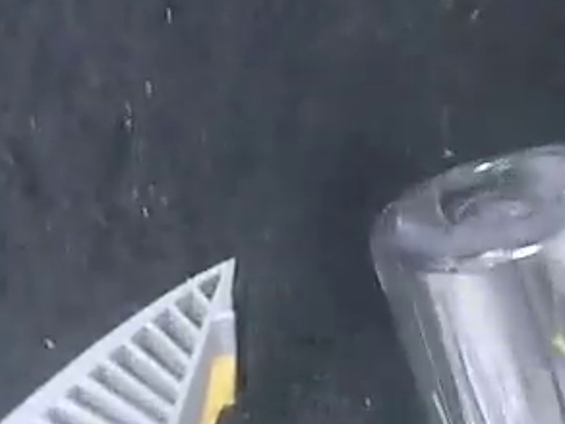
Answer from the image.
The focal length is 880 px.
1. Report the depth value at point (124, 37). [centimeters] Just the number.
14.5
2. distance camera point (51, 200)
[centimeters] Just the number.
15.1
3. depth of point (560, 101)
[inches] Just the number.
5.8
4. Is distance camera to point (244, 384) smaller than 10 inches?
yes
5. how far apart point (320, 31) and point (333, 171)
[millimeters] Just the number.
24
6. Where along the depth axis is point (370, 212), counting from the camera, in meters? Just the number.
0.152
